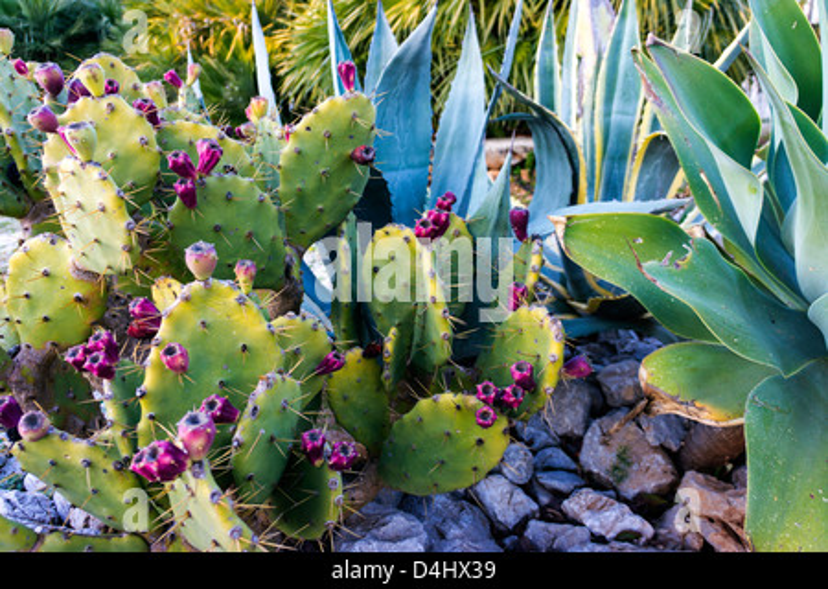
Length of the purple cactus fruit at (161, 461) (longest side)? A rough figure will do. Answer: 6 centimetres
Length of the green cactus pad at (210, 354) (longest side)? A rough figure will do. Answer: 23 centimetres
the green cactus pad at (210, 354) or the gray stone at (626, 459) nearer to camera Answer: the green cactus pad
How far into the scene is the purple cactus fruit at (161, 461), counting from the camera? A rough figure will do. Answer: 99 centimetres
